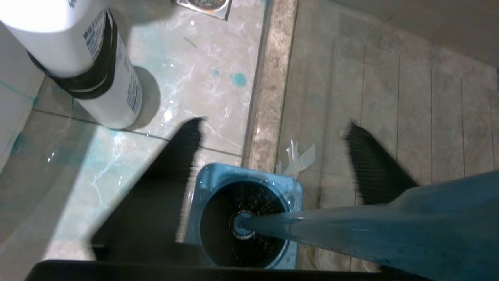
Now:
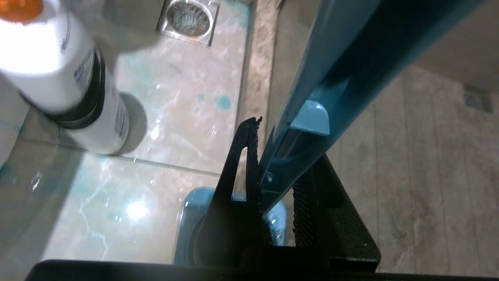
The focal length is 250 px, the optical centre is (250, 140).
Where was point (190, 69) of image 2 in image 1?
[205, 44]
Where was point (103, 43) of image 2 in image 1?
[117, 13]
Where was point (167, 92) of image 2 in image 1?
[181, 67]
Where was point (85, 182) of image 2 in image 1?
[97, 155]
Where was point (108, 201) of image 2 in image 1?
[120, 175]
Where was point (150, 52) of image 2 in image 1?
[164, 24]
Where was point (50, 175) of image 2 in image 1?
[64, 147]
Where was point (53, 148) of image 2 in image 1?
[66, 120]
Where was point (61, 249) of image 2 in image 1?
[74, 221]
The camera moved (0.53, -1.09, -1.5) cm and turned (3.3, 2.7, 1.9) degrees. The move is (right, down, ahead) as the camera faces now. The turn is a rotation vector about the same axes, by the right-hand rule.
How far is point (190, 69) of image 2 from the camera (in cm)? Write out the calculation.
Same point in image 1: (205, 44)
Lens distortion: small
Without the rotation = (205, 44) rotated by (-3.3, -2.7, -1.9) degrees = (191, 61)
Disparity in y = 61 - 69 = -8 px, too small to triangulate
Estimated depth ≈ 45.3 cm
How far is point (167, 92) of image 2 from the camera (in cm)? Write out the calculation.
Same point in image 1: (181, 67)
Lens distortion: small
Without the rotation = (181, 67) rotated by (-3.3, -2.7, -1.9) degrees = (167, 84)
Disparity in y = 84 - 92 = -8 px, too small to triangulate
Estimated depth ≈ 42.4 cm
